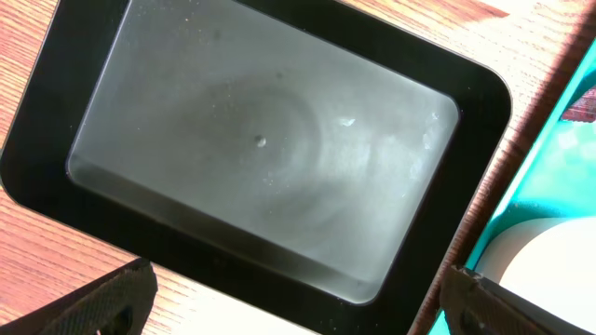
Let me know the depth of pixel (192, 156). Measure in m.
0.223 metres
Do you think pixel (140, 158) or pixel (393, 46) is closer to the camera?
pixel (393, 46)
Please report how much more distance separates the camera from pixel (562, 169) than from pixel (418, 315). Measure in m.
0.035 metres
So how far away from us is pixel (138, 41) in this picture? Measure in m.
0.220 metres
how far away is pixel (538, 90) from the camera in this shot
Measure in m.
0.215 metres
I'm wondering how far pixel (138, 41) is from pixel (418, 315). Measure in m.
0.265 metres
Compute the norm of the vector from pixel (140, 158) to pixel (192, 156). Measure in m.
0.040 metres
